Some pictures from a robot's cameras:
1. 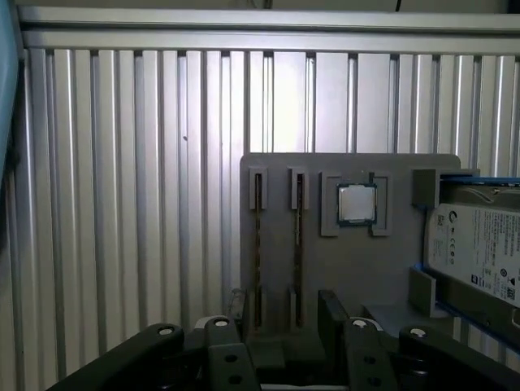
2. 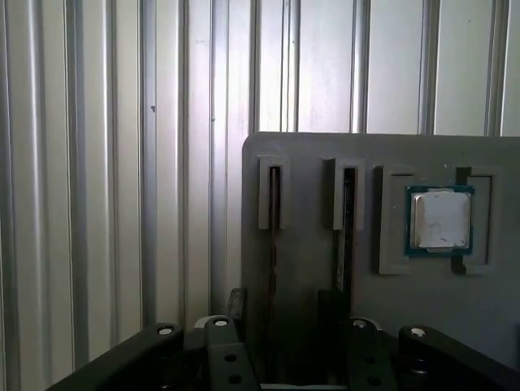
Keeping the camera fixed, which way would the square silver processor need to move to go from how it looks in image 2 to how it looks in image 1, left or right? left
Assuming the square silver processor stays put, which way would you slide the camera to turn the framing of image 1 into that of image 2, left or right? left
